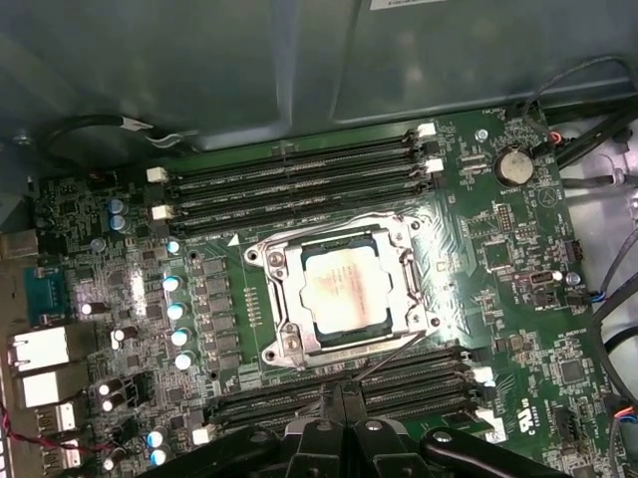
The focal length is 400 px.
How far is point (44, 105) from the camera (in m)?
0.151
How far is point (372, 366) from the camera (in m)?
0.217
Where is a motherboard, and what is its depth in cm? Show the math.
Pixel: (209, 286)
Opposite edges: (26, 293), (587, 293)
Span in the image = 587 - 26 = 561 px
Physical span ≈ 30.7 cm
Depth = focal length × physical span / span in the image = 400 × 30.7 / 561 = 21.9 cm
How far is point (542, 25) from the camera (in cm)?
16.1
